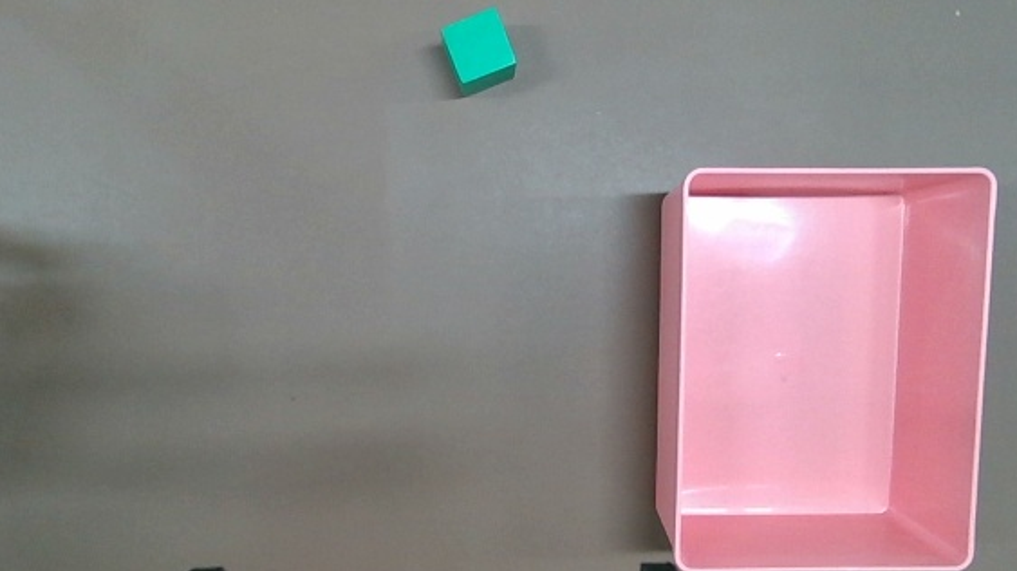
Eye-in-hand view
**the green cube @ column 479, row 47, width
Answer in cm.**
It measures about 4.8 cm.

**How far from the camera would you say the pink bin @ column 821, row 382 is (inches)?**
About 25.4 in from the camera.

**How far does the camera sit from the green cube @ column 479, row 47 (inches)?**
Maybe 22.3 in.

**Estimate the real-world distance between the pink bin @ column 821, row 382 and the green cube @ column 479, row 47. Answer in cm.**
My estimate is 42.9 cm.

